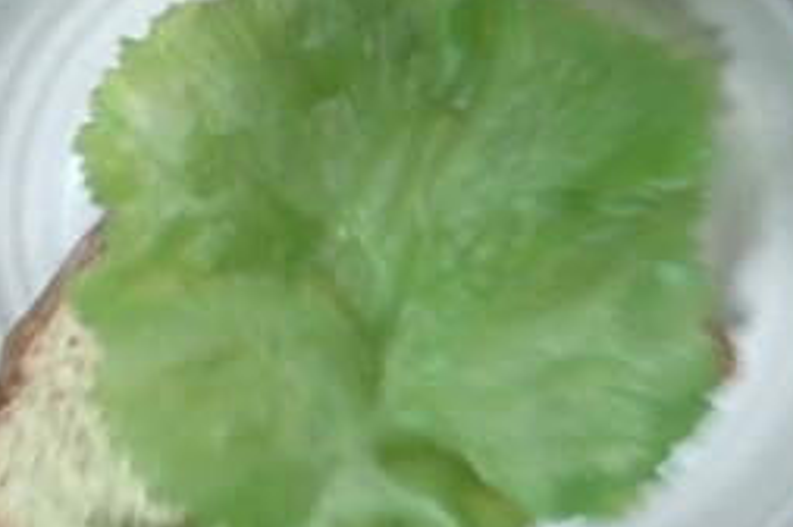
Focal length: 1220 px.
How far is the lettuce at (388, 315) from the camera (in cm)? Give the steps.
Actual span ≈ 10.6 cm
Edges: (76, 313), (715, 318)
Span in the image = √((715 − 76)² + (318 − 313)²) = 639 px
Distance = focal length × actual span ÷ span in the image = 1220 × 10.6 ÷ 639 = 20.2 cm
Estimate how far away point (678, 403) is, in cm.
20.0
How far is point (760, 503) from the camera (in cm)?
26.3
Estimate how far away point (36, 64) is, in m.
0.229
